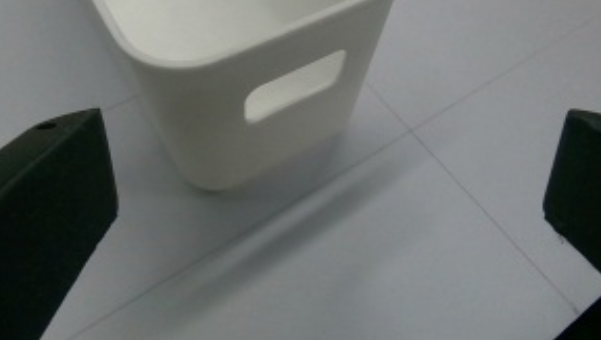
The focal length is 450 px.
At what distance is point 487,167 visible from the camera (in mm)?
219

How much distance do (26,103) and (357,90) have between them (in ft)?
0.54

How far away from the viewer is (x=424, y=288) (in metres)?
0.19

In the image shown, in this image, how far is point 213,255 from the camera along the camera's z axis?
193mm

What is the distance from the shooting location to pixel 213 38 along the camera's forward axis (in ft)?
0.82

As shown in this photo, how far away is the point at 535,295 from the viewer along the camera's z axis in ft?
0.63

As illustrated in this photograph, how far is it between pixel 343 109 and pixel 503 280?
3.96 inches

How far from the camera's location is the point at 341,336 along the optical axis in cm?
17.9

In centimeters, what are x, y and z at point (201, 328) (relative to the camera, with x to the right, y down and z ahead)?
(-3.9, 6.2, 17.8)

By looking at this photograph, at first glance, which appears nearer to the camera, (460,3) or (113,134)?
(113,134)

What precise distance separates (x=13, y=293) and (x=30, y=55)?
0.22 m

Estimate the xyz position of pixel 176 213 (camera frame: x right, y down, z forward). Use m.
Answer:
(-0.055, 0.019, 0.201)

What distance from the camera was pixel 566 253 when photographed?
0.20m

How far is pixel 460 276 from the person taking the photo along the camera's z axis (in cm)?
19.3

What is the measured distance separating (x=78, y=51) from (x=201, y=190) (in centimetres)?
11.0

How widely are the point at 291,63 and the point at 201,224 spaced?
90 mm

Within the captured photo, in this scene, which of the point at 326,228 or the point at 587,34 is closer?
the point at 326,228

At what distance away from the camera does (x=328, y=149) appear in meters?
0.22

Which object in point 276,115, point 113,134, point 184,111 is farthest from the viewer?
point 113,134

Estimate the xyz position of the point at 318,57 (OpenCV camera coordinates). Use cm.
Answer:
(0.6, -3.7, 14.9)

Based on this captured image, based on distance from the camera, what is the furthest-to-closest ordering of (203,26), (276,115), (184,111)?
(203,26)
(276,115)
(184,111)

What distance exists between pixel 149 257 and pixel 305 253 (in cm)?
6.6
